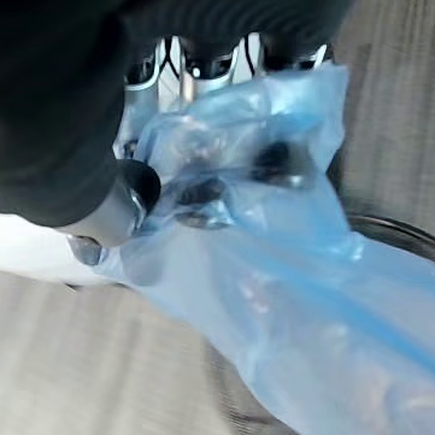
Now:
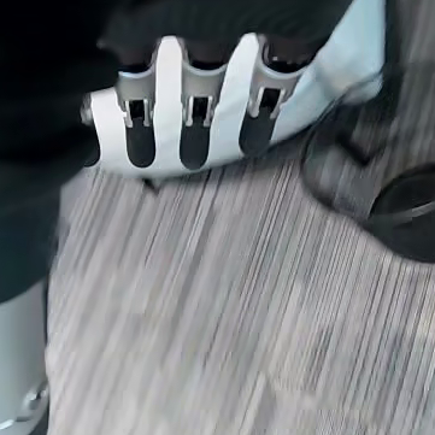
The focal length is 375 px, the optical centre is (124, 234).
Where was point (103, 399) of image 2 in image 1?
out of view
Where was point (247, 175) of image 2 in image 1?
hidden
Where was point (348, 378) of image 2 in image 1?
out of view
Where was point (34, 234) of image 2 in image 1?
on the gripper
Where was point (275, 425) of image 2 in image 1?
out of view
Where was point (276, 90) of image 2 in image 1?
on the gripper
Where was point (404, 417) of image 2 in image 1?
out of view
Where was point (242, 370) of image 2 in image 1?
out of view
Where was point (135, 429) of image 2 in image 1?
out of view
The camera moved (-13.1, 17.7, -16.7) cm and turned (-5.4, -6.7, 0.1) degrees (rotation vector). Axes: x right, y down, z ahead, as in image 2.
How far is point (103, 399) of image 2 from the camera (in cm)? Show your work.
In image 1: out of view, so can't triangulate
Depth by eye ≈ 96.3 cm
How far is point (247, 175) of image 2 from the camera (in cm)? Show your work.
In image 1: hidden, so can't triangulate
Depth by eye ≈ 88.3 cm
